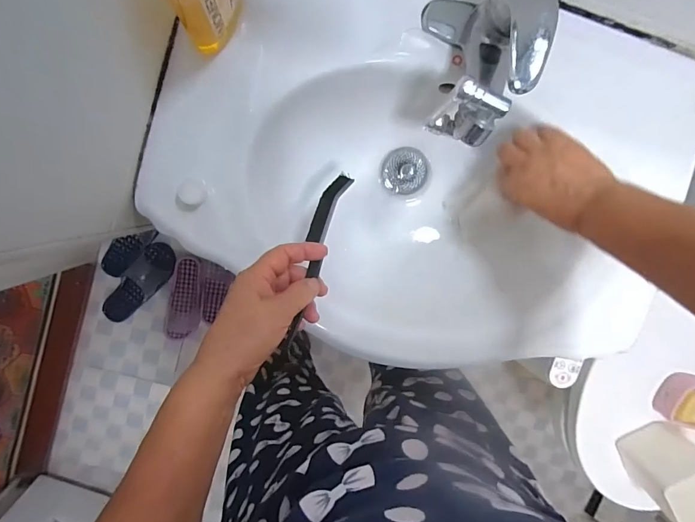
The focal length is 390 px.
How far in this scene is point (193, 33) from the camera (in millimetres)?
345

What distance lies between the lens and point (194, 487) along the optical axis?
0.283 metres

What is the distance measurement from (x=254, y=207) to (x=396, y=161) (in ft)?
0.697

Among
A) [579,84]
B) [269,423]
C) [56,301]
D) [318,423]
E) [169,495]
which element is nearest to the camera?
[169,495]

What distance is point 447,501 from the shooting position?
25.3cm

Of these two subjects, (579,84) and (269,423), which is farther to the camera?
(269,423)

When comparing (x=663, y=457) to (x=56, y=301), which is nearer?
(x=663, y=457)

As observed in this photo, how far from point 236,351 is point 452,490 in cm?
17.0

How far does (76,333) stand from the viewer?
1.145 meters

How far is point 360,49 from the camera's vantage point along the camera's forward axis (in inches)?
17.10

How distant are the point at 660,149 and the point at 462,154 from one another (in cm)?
20.9

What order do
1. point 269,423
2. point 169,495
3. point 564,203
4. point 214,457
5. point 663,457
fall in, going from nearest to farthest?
point 169,495
point 214,457
point 564,203
point 269,423
point 663,457

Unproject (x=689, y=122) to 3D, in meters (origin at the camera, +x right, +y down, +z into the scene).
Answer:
(0.376, -0.155, 0.466)

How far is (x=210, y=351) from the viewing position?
29.3 cm

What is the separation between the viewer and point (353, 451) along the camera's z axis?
1.285 feet

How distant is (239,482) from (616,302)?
1.643ft

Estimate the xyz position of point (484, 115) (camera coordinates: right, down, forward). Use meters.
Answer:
(0.113, -0.123, 0.335)

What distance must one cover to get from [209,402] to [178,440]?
0.101 feet

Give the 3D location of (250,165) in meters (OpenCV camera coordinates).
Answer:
(-0.108, -0.104, 0.416)

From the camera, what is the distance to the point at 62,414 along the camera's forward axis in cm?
114.9

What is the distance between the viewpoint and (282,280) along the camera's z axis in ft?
1.199

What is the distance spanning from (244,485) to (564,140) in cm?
53.3
